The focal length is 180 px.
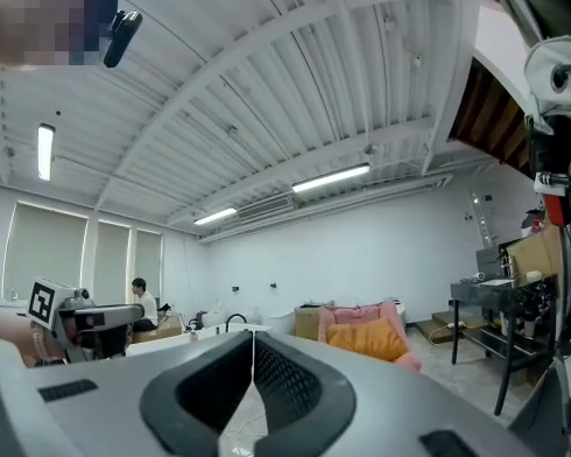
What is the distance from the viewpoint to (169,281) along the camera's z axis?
11.808 feet

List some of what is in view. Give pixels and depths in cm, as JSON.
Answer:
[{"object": "pink armchair", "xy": [346, 318], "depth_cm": 133.7}]

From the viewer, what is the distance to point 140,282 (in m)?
1.928

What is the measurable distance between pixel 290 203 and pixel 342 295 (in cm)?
211.3

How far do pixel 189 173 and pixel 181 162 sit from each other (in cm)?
27.2

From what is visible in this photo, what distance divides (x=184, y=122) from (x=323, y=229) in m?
3.198

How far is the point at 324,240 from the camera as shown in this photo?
149.65 inches

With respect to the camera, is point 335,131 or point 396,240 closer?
point 335,131

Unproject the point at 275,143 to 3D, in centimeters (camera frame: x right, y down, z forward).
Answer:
(-11.3, -116.8, 233.2)

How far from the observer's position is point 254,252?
4.423 meters

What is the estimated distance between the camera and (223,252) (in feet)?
15.883

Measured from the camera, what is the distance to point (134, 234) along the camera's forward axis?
10.332ft

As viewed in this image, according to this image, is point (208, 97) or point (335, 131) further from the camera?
point (335, 131)

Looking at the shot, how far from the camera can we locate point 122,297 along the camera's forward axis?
2.599 metres

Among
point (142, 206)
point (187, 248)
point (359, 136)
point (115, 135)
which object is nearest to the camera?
point (115, 135)

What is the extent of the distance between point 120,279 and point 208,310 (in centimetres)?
253.3

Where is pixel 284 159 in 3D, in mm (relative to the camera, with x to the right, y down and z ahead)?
(8, -1068, 2653)

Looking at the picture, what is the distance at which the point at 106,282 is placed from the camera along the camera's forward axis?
2.377 metres
